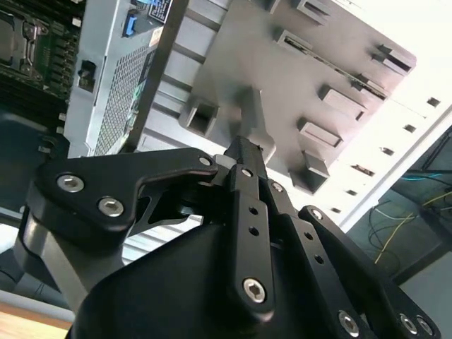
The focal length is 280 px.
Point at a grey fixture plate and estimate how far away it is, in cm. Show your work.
Position in the image: (245, 56)
Endpoints: (213, 43), (369, 118)
Apparent size = sqrt((369 - 213)**2 + (118 - 43)**2) = 173 px
Physical size ~ 21.3 cm
Depth = focal length * physical size / apparent size = 280 * 21.3 / 173 = 34.5 cm
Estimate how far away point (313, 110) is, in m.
0.351
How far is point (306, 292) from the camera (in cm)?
7.7
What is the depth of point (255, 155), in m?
0.158
